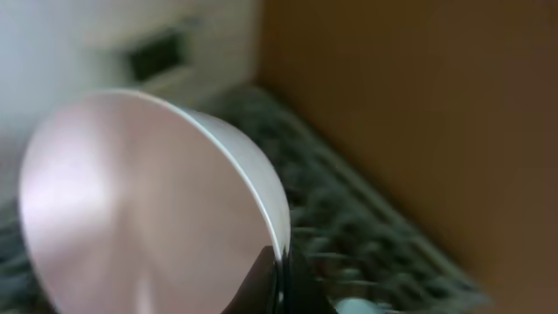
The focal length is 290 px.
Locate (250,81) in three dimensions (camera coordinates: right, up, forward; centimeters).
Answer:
(-5.3, 13.9, 52.3)

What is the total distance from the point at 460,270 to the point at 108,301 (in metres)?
0.417

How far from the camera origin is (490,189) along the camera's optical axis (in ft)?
1.069

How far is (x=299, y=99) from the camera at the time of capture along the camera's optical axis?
0.474 meters

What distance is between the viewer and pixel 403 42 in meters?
0.313

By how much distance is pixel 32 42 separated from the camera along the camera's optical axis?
24.9 centimetres

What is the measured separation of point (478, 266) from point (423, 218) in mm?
88

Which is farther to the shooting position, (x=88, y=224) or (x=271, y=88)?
(x=271, y=88)

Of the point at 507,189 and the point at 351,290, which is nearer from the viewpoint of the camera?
the point at 507,189

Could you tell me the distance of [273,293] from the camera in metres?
0.066

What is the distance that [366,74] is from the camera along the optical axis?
0.365 meters

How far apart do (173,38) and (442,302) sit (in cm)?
51.3

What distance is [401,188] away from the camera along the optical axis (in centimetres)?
41.4

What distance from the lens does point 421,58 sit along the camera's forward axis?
0.309 m

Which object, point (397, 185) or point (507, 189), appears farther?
point (397, 185)

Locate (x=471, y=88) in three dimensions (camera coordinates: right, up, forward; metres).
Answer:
(0.195, 0.070, 0.288)

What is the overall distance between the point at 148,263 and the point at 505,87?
32.6 centimetres
